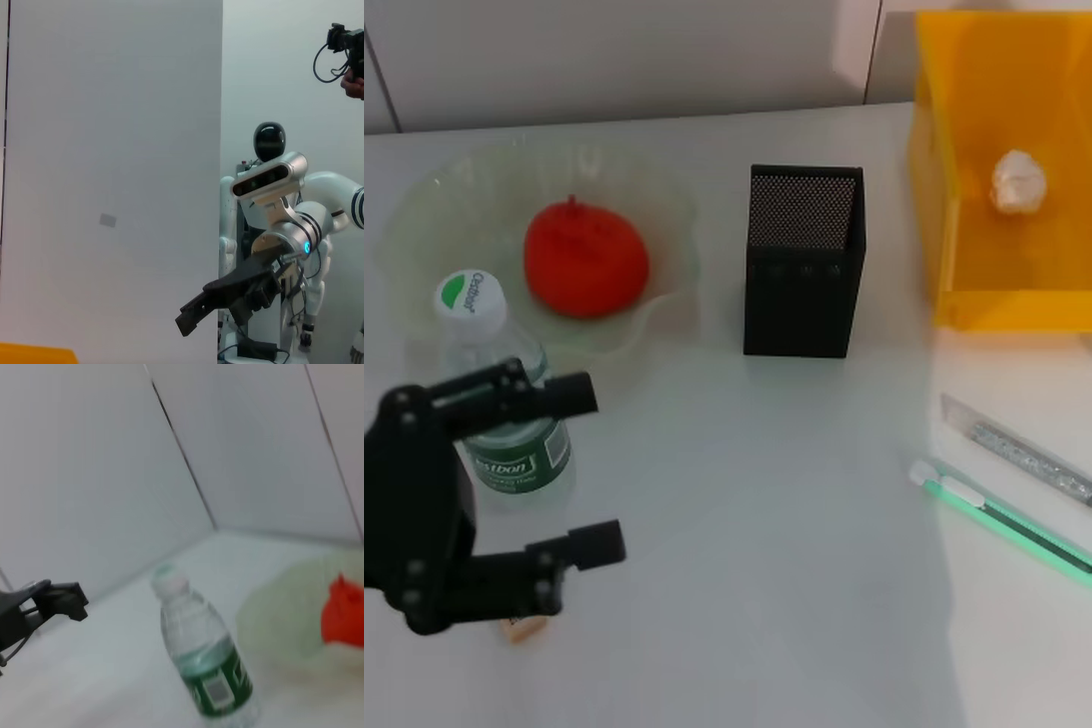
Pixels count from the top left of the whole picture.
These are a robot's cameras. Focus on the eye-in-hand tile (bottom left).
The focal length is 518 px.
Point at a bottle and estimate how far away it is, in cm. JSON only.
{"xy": [203, 663], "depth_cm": 47.7}
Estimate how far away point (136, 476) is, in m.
1.01
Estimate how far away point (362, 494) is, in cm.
74.2
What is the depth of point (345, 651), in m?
0.48
